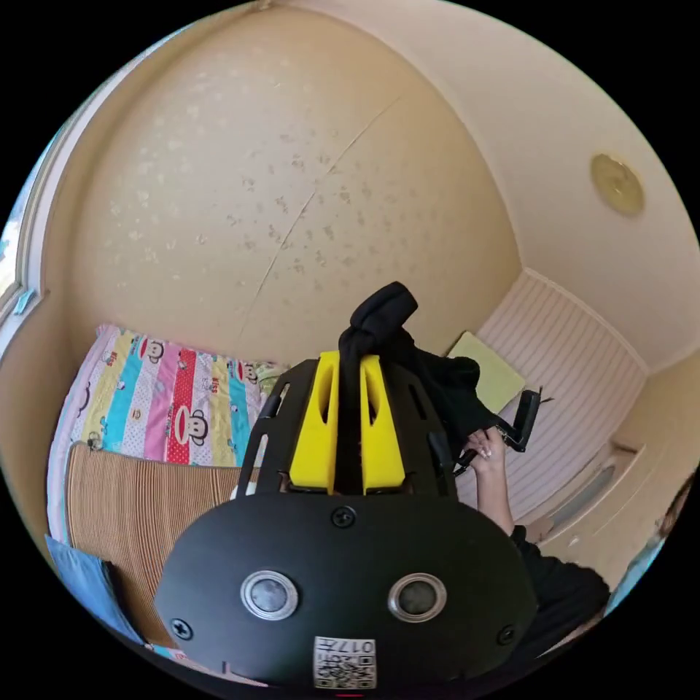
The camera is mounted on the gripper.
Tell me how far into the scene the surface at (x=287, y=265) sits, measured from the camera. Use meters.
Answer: 0.95m
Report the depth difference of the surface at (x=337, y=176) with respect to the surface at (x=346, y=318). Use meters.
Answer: -0.54m
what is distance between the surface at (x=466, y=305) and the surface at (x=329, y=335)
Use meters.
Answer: 1.40m
